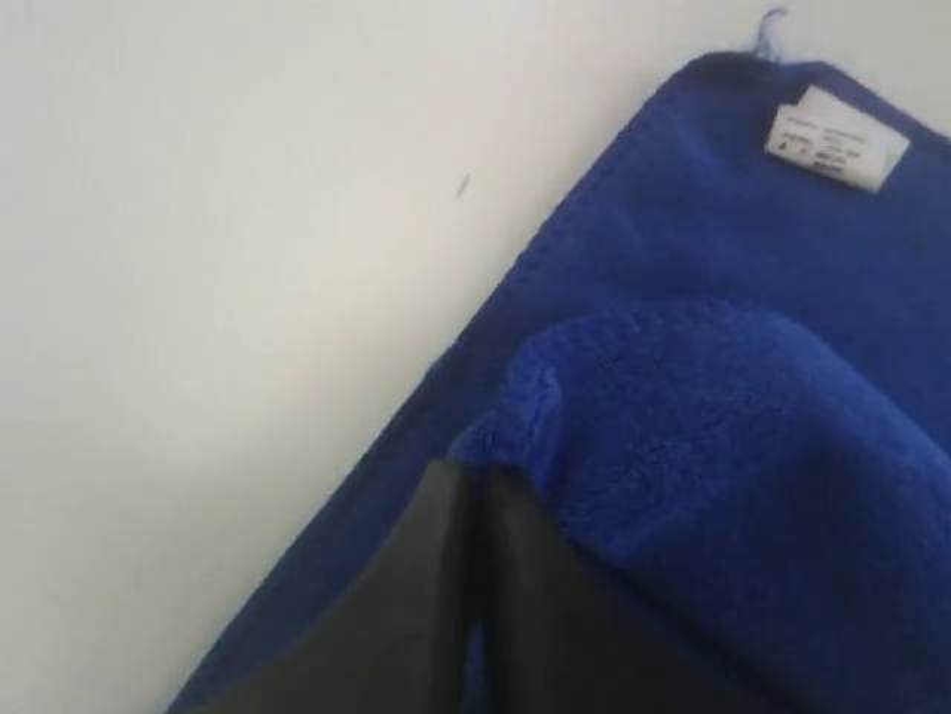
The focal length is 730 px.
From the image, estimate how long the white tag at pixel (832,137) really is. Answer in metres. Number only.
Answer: 0.030
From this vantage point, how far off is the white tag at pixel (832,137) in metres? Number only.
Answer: 0.183
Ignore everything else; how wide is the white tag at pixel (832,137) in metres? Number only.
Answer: 0.019
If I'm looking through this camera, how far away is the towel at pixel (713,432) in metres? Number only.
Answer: 0.159
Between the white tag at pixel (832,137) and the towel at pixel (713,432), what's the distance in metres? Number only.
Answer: 0.082
